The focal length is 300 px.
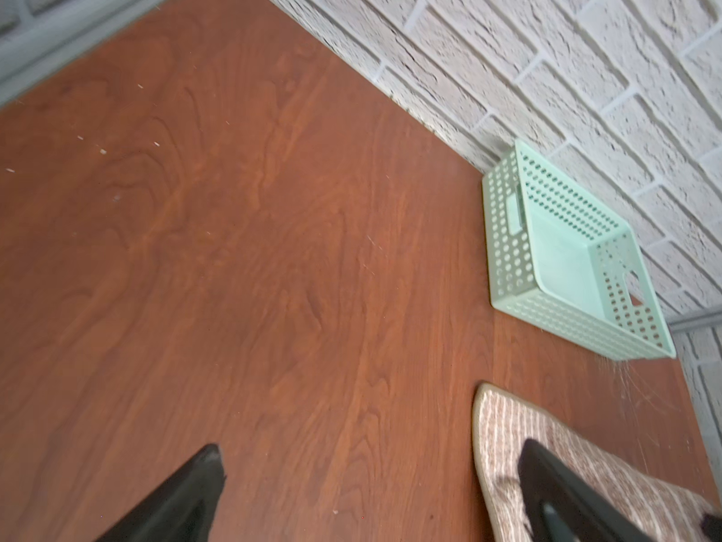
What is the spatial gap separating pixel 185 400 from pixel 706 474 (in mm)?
858

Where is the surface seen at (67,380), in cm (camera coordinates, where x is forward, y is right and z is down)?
(20.2, -18.8, 6.6)

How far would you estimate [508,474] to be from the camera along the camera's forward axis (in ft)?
1.040

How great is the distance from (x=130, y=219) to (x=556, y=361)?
53.6 centimetres

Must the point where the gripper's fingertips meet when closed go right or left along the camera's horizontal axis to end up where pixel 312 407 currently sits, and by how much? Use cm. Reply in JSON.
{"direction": "left", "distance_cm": 4.6}

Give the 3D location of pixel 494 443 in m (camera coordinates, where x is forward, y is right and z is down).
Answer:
(0.327, 0.149, 0.180)

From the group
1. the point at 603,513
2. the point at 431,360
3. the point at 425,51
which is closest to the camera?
the point at 603,513

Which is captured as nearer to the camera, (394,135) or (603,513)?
(603,513)

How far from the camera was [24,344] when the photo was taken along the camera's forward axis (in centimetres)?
20.0

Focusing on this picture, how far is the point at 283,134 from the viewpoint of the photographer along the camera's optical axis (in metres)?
0.358

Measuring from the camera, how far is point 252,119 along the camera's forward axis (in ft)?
1.135

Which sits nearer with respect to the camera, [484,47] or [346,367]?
[346,367]

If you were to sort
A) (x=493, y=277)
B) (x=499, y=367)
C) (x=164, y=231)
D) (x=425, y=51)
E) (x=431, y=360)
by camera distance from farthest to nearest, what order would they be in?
(x=425, y=51)
(x=493, y=277)
(x=499, y=367)
(x=431, y=360)
(x=164, y=231)

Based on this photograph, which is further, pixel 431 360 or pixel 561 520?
pixel 431 360

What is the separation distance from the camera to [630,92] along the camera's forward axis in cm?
42.9

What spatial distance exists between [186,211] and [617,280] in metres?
0.710

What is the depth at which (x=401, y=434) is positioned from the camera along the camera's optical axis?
28.9 centimetres

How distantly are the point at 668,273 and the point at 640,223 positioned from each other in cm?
17.4

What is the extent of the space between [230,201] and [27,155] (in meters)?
0.138

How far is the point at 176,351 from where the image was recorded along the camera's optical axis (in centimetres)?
23.4

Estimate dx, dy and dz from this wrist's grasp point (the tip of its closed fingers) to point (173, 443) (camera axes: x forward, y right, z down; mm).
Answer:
(119, -133, 59)

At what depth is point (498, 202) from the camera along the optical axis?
46.8cm

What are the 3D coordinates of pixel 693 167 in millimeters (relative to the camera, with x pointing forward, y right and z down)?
(475, 545, -158)

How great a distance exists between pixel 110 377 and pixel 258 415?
0.334 ft

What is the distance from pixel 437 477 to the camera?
0.288m

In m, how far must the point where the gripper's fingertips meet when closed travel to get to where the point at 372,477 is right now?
0.205

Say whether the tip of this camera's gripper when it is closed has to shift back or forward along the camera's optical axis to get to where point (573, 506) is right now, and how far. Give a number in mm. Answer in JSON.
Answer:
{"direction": "back", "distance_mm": 29}
